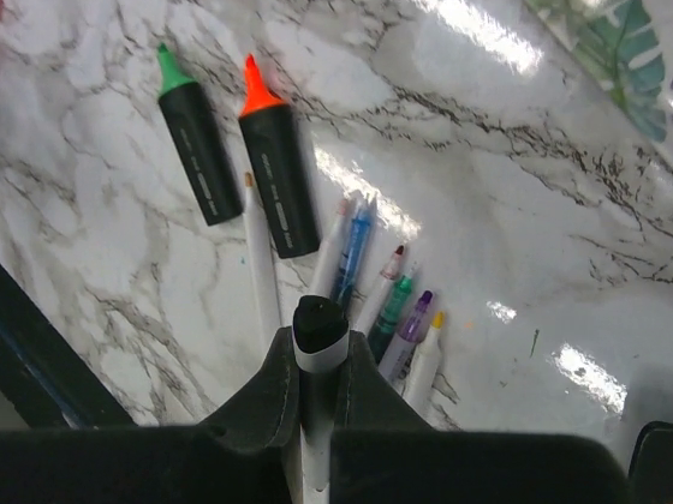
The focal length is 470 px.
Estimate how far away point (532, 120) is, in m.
0.185
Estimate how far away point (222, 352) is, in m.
0.294
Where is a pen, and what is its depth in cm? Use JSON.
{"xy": [382, 288], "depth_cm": 22.5}
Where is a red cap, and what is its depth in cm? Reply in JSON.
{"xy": [260, 97], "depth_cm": 22.4}
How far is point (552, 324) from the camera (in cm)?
20.0
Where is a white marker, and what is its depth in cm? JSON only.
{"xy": [334, 241], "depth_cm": 22.9}
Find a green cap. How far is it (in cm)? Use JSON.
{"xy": [173, 78], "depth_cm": 24.4}
